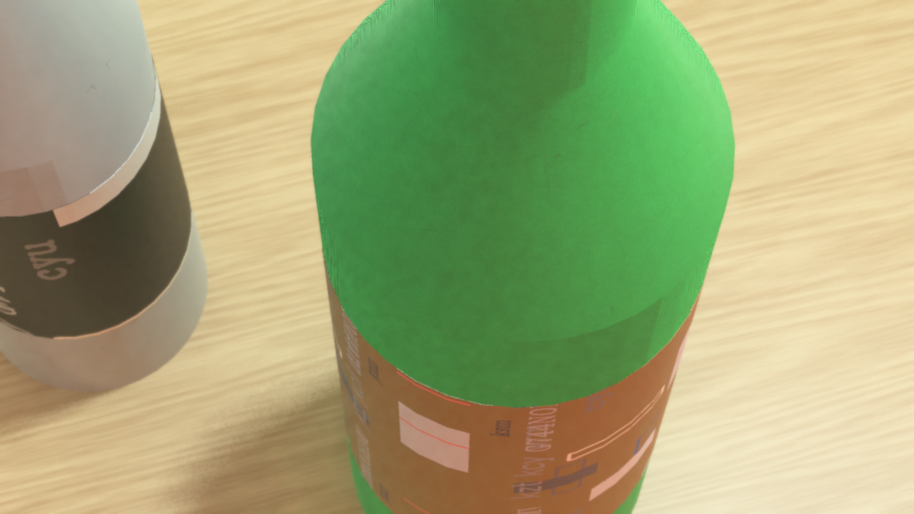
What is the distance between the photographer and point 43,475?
55.8cm

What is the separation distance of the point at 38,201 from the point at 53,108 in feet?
0.099

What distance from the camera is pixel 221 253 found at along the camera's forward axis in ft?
1.910

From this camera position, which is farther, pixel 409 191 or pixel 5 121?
pixel 5 121

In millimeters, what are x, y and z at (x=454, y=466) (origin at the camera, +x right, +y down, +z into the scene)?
(-1, 43, 450)

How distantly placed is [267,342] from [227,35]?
92 mm

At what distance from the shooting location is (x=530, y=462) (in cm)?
44.2

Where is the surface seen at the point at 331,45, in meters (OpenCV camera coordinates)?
(-0.035, -0.059, 0.606)

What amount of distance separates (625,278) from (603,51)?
53mm

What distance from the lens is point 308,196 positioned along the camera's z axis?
1.931 feet

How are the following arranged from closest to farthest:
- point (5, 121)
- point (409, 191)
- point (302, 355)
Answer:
point (409, 191) → point (5, 121) → point (302, 355)

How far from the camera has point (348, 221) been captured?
1.238ft

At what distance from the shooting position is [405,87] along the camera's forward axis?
0.352m

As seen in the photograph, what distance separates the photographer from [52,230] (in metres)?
0.470

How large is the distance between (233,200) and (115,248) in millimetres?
98

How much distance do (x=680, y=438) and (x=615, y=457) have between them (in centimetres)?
10.3

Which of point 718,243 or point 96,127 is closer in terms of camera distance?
point 96,127

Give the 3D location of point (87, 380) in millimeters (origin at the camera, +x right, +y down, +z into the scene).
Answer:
(-95, 32, 559)

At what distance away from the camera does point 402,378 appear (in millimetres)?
415

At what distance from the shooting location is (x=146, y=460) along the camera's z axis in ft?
1.837

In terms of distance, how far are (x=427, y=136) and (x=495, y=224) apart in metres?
0.019

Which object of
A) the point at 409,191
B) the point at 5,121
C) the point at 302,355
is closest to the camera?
the point at 409,191

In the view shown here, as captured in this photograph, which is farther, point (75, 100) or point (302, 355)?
point (302, 355)
